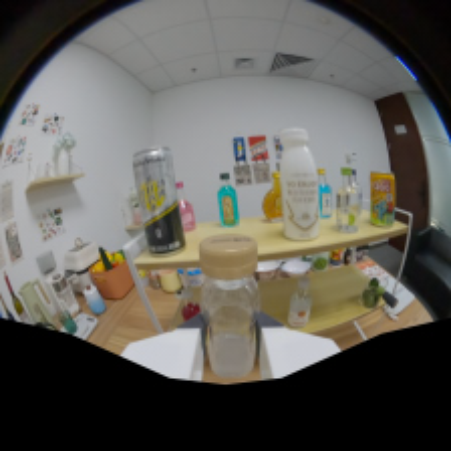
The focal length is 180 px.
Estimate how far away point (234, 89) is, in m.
1.674
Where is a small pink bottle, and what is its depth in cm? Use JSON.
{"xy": [186, 212], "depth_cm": 32.7}
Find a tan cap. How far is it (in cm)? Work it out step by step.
Position in the image: (230, 256)
Edge pixels: (200, 256), (256, 256)
Apparent span = 256 - 200 = 56 px
Real span ≈ 3.1 cm
Depth = focal length × real span / apparent span = 180 × 3.1 / 56 = 10.0 cm
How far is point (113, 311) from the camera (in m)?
0.552
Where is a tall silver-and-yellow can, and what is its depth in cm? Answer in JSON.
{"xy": [154, 168], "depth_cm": 19.3}
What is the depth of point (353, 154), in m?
1.761
